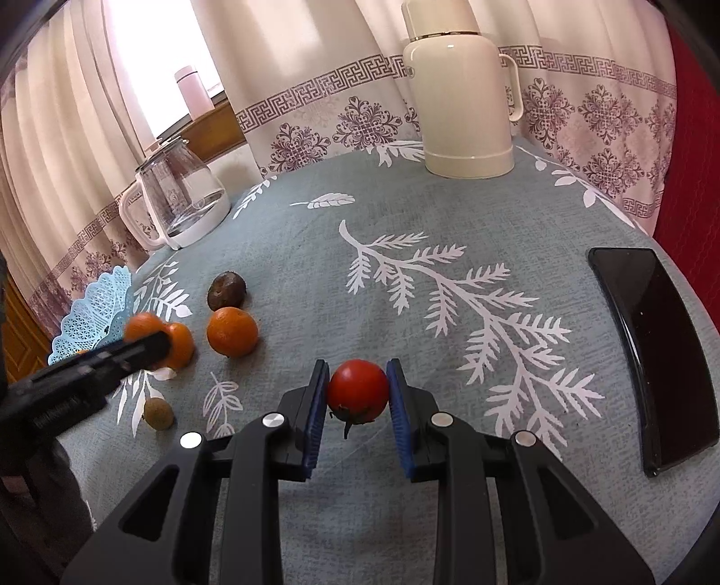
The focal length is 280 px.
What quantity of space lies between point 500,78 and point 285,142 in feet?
1.445

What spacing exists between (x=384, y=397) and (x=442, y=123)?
30.3cm

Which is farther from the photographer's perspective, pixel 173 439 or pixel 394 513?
pixel 173 439

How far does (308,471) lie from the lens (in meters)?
0.064

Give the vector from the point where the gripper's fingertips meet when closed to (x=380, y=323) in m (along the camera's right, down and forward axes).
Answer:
(0.013, -0.019, 0.047)

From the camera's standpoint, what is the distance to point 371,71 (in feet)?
1.278

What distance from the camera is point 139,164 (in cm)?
50.0

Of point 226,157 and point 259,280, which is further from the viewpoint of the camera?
point 226,157

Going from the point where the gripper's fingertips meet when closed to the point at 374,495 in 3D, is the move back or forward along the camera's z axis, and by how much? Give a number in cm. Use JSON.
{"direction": "back", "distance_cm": 2.5}

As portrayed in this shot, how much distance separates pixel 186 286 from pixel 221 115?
0.460 metres

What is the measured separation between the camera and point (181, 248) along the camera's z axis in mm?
443

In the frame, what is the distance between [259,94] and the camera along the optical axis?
42.5 centimetres

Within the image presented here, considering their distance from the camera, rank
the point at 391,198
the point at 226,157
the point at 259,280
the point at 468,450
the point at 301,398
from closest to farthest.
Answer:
the point at 468,450 → the point at 301,398 → the point at 259,280 → the point at 391,198 → the point at 226,157

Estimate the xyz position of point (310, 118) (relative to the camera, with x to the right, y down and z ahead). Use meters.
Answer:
(-0.098, -0.371, 0.487)

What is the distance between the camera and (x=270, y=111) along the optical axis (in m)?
0.458

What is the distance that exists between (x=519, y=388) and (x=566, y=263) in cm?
11.0

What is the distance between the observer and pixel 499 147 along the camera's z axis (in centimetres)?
26.7

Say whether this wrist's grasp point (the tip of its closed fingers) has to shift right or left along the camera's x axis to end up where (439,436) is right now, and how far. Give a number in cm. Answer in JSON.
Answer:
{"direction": "right", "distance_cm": 2.2}

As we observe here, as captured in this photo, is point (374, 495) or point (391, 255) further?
point (391, 255)

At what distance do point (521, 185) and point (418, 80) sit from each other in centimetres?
16.9

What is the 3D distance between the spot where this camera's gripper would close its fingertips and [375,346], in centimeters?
3.8

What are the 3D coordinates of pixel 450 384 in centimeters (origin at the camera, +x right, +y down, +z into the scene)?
(4.9, 4.6, 13.4)

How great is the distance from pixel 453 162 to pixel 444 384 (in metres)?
0.268

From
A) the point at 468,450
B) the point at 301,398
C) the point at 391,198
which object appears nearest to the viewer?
the point at 468,450

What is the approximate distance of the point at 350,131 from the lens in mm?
502

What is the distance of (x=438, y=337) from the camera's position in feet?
0.512

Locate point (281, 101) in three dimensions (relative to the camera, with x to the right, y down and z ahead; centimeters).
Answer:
(-15.7, -40.2, 45.5)
